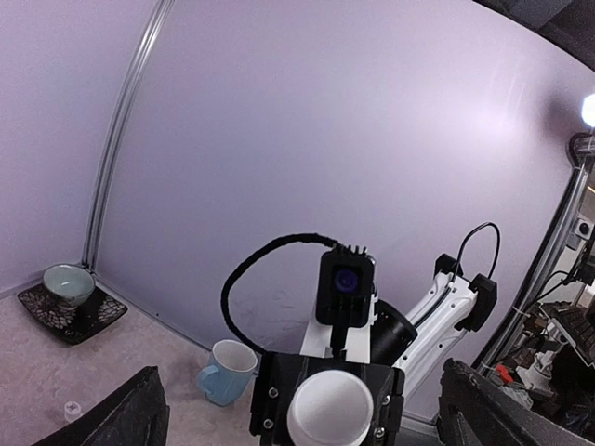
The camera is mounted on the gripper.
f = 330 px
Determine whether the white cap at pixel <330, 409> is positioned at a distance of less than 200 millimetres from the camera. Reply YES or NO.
YES
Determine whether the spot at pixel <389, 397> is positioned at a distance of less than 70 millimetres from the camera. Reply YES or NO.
NO
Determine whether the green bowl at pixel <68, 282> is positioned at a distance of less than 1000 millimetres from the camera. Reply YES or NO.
YES
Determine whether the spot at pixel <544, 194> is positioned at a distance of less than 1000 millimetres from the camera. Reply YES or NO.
YES
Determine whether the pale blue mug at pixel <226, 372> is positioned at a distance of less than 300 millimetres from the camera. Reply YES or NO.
NO
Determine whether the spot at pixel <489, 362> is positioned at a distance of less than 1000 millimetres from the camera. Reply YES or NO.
YES
